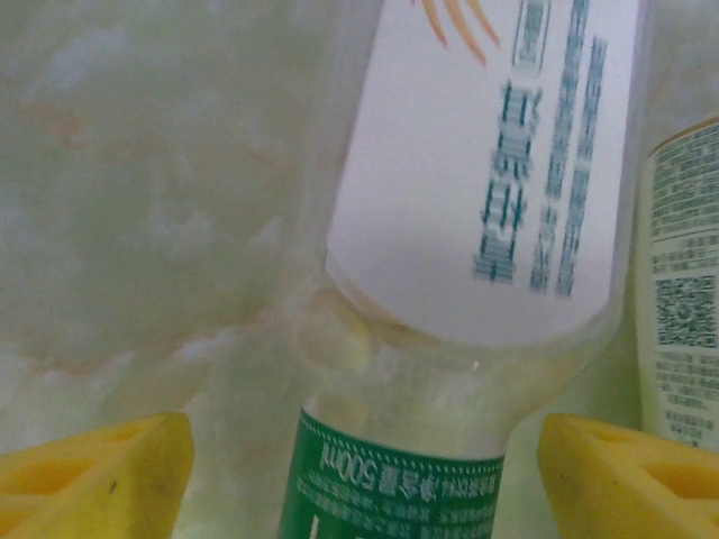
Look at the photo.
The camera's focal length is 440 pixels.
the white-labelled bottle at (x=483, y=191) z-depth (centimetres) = 6.4
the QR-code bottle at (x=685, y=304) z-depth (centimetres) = 10.6
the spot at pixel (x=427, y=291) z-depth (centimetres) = 6.3
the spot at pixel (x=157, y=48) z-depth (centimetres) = 11.8
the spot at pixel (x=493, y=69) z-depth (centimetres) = 6.5
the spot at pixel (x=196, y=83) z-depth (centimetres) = 11.9
